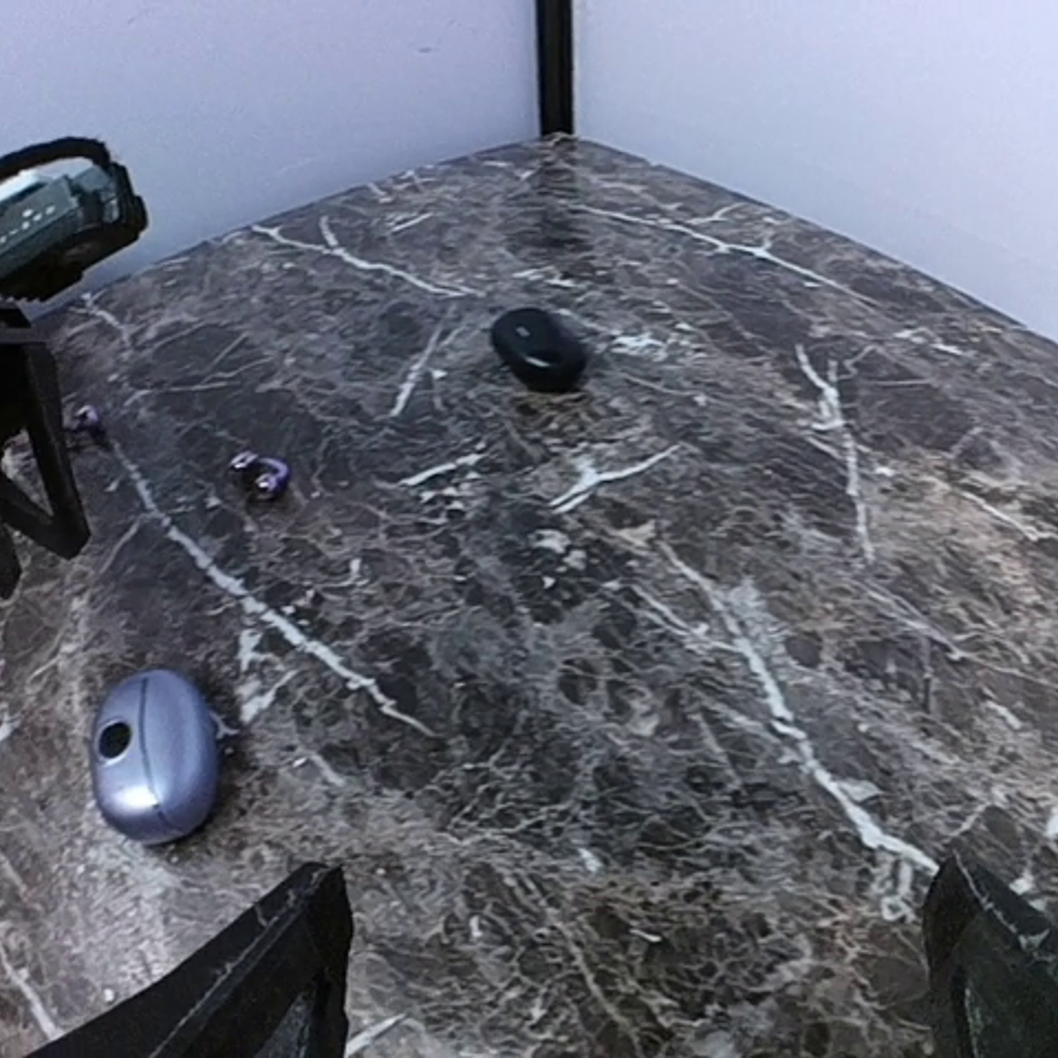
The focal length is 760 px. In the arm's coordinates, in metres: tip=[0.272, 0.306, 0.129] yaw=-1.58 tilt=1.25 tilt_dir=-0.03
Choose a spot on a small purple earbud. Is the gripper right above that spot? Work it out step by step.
Small purple earbud: at (256, 472)
Spot straight below the gripper: (619, 1033)
Gap right in the image ≈ -0.176 m
Gap up in the image ≈ 0.224 m
Image right, in the arm's axes = (cos(yaw), sin(yaw)) = (cos(-1.58), sin(-1.58)) = (-0.009, -1.000)
Image up, in the arm's axes = (-sin(yaw), cos(yaw)) = (1.000, -0.009)
Move = gap right × image right + gap up × image up = -0.176 × (-0.009, -1.000) + 0.224 × (1.000, -0.009) = (0.226, 0.174) m
Goal = tip + move = (0.272, 0.306) + (0.226, 0.174) = (0.498, 0.480) m
Distance to move = √(0.226² + 0.174²) = 0.285 m
Lined up (within 0.02 m)? 0.285 ≥ 0.02, so no
